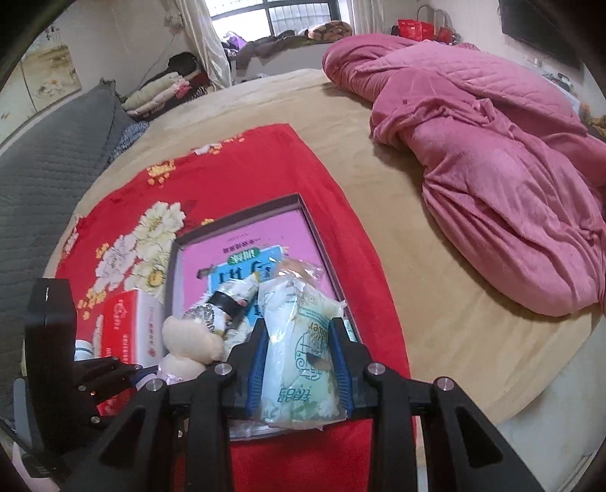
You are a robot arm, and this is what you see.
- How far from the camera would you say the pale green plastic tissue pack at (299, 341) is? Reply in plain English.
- The image puts the pale green plastic tissue pack at (299, 341) at a depth of 100 millimetres.
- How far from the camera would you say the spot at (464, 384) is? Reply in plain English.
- The image puts the spot at (464, 384) at a depth of 187 millimetres.
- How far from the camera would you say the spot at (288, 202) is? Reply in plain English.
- The image puts the spot at (288, 202) at a depth of 353 millimetres.
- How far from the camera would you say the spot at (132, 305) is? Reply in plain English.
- The image puts the spot at (132, 305) at a depth of 222 millimetres.
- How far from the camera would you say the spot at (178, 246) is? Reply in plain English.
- The image puts the spot at (178, 246) at a depth of 348 millimetres.
